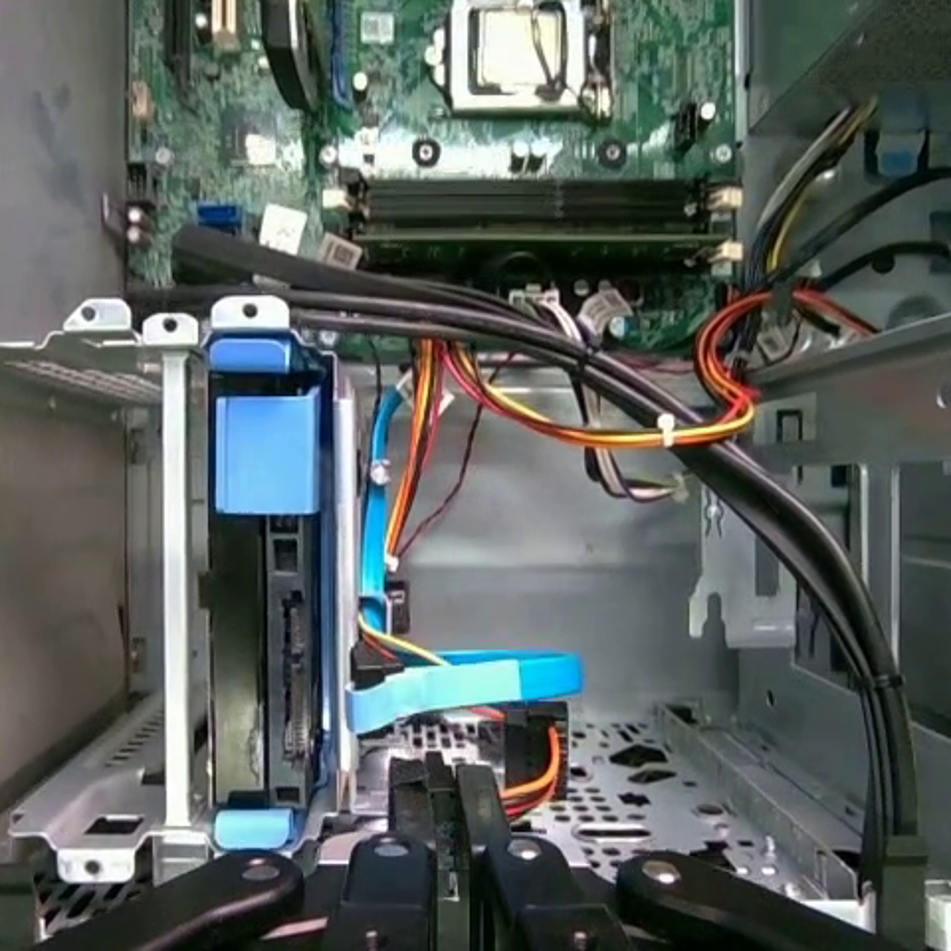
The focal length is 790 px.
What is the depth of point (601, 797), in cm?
24.5
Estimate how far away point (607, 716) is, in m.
0.326
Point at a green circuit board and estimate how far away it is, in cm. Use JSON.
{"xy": [212, 129], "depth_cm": 31.2}
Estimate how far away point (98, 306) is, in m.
0.171
